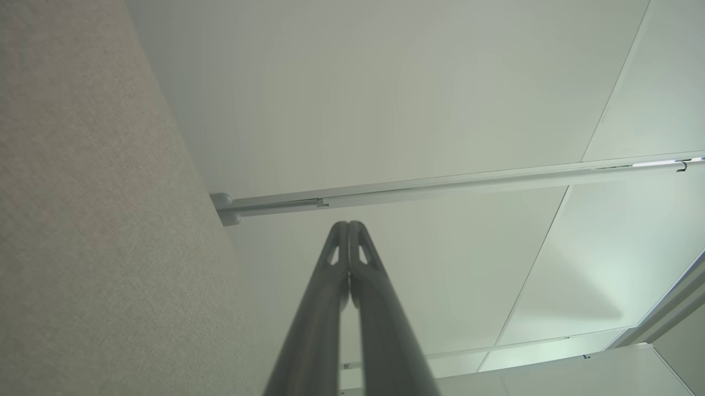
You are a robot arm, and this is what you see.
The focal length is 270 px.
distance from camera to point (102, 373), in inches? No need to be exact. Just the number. 6
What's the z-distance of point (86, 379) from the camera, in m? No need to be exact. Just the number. 0.14
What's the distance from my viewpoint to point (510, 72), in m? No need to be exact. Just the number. 0.44
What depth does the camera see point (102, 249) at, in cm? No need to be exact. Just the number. 16
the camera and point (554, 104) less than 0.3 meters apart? no
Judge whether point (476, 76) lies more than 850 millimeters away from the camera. no
